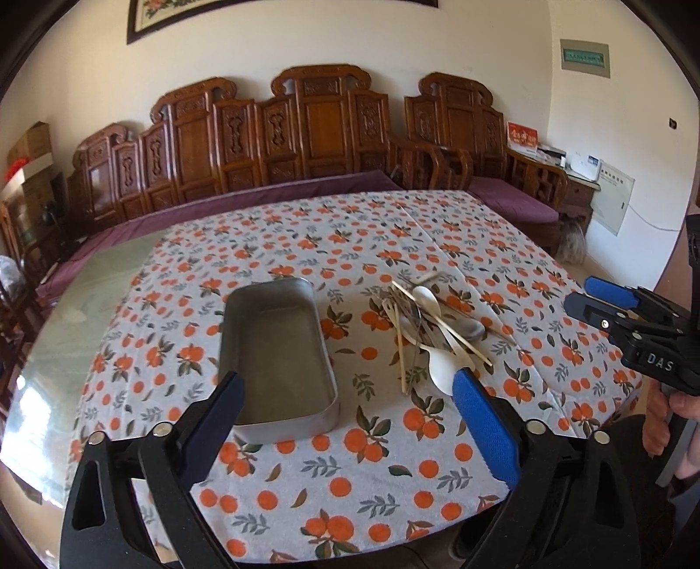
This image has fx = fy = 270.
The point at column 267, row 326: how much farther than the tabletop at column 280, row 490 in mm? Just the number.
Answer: 166
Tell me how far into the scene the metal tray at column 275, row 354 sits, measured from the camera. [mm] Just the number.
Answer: 340
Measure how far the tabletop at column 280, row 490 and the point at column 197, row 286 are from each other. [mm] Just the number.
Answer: 395
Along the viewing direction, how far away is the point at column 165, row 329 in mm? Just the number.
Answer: 373
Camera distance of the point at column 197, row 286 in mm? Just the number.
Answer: 458
